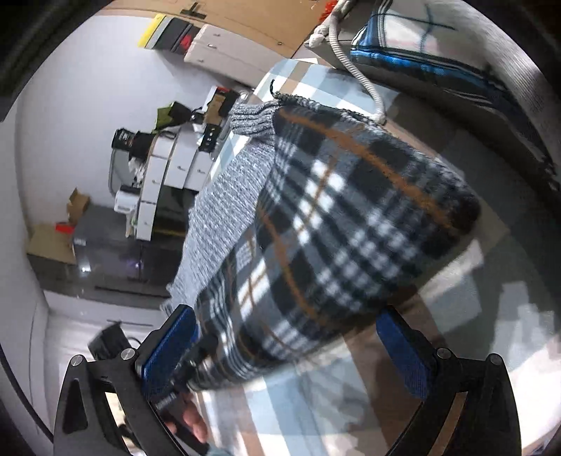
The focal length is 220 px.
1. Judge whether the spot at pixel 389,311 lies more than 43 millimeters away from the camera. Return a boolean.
True
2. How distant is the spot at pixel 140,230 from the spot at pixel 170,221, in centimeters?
Approx. 40.0 centimeters.
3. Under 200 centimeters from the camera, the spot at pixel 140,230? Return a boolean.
True
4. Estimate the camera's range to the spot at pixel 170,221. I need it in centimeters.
Approx. 186.4 centimeters.
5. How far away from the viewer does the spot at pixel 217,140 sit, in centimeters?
Approx. 106.9 centimeters.
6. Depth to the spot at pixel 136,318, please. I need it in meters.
Approx. 2.390 meters.
